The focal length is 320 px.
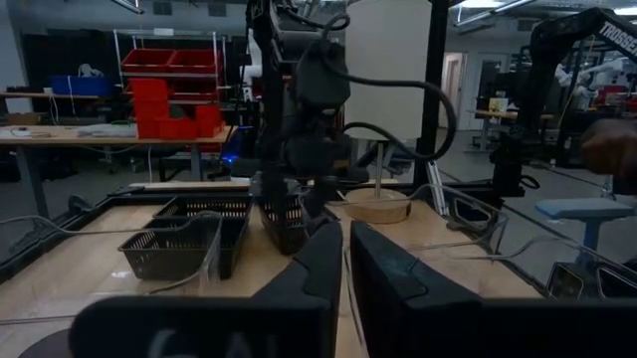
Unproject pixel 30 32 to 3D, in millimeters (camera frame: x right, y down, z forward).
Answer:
(-3999, -2061, 4394)

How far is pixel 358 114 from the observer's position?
0.664 meters

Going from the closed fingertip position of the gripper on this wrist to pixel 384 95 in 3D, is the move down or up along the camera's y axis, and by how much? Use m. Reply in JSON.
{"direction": "up", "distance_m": 0.192}

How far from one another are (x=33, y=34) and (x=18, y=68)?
510 mm

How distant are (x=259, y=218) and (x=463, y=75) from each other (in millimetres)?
5203

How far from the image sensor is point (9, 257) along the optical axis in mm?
479

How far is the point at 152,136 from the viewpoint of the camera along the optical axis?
2.320 meters

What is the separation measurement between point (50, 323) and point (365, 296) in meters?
0.441

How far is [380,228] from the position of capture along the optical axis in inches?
25.63

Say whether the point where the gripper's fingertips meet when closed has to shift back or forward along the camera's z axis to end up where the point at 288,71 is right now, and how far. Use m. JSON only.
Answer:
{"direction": "forward", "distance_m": 0.304}

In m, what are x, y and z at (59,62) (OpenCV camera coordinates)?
(-3.704, -1.698, 4.506)

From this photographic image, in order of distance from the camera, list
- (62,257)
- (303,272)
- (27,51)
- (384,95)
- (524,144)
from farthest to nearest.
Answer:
(27,51)
(524,144)
(384,95)
(62,257)
(303,272)

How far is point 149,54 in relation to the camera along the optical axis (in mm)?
4193

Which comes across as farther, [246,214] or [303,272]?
[246,214]

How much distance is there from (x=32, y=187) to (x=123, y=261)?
3.407m

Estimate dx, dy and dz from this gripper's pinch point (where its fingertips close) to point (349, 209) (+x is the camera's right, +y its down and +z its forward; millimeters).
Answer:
(52, 40, 596)

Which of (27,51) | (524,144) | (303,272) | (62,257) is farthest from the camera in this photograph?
(27,51)

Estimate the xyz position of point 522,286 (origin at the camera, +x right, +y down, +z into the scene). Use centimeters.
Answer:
(28.8, 15.0, 45.8)

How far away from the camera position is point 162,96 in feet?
7.498

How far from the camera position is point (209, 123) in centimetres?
238.2

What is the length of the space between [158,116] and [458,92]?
438.8 centimetres

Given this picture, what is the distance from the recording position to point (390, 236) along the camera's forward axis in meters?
0.614

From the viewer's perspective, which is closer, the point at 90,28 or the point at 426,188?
the point at 426,188

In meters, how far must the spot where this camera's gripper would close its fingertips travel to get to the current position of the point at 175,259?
0.427

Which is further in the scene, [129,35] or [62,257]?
[129,35]

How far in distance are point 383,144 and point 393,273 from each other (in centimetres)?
65.8

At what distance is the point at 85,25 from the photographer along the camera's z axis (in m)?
4.476
